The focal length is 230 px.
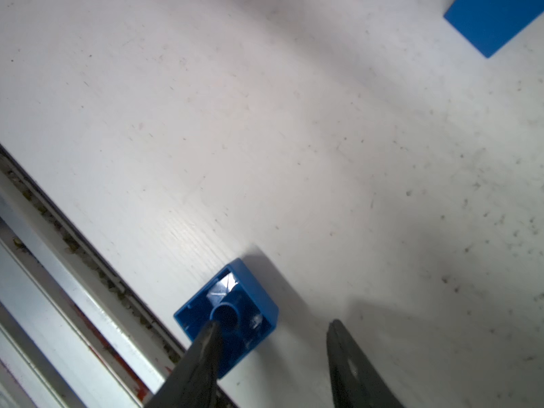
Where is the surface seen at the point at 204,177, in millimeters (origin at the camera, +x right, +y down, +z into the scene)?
(-37, -13, 126)

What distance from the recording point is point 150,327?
0.127m

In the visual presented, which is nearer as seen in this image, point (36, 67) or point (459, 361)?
point (459, 361)

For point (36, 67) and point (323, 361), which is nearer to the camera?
point (323, 361)

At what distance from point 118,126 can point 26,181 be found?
0.220 ft

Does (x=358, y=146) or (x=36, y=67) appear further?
(x=36, y=67)

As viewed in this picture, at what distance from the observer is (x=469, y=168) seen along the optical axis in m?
0.113

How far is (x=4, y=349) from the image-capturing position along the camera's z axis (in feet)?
0.421

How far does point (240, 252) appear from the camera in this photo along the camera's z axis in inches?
4.78

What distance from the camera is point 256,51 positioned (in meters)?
0.128

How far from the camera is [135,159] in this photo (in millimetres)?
131

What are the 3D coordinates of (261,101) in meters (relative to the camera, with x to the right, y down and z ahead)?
(-0.006, -0.053, 0.126)

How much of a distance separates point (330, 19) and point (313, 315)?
0.148 meters

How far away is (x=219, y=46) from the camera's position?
0.428 feet

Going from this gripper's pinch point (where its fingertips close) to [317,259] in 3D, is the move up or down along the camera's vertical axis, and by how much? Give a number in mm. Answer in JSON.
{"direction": "up", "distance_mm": 23}

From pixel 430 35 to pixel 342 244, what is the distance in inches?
4.49

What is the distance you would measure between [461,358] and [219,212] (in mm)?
135

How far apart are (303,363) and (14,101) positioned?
21.9 cm

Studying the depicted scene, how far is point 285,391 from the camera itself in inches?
4.51

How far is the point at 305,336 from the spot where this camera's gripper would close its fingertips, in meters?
0.028

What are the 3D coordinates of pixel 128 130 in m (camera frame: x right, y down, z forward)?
(-0.082, -0.039, 0.132)

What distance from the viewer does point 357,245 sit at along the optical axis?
0.380 feet

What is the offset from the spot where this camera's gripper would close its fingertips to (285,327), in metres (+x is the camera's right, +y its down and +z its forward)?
(0.005, 0.008, 0.021)

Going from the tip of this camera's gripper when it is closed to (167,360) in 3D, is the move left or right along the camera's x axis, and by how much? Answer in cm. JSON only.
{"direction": "left", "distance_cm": 5.7}

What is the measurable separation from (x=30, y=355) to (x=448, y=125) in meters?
0.251
